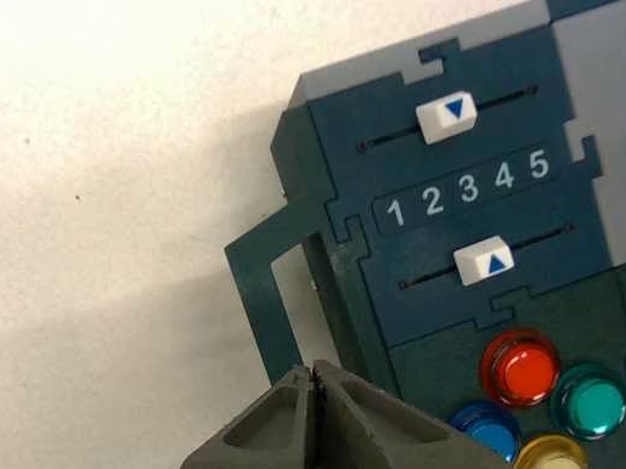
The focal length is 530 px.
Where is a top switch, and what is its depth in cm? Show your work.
Location: (447, 114)
Edges: (421, 126), (474, 106)
Size in pixels = √((474 − 421)² + (126 − 106)²) = 57 px
Actual size ≈ 1.9 cm
Distance = focal length × actual size ÷ size in pixels = 530 × 1.9 ÷ 57 = 17.7 cm
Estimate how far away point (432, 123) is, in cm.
19.0
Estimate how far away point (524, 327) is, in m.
0.212
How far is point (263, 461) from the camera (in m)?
0.083
